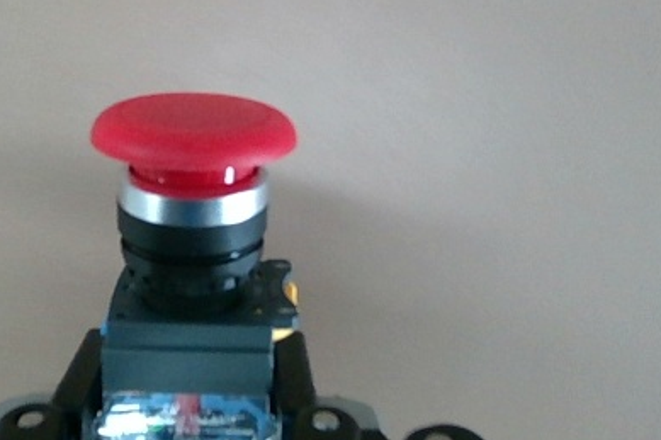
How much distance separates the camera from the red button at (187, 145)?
~12.0 centimeters
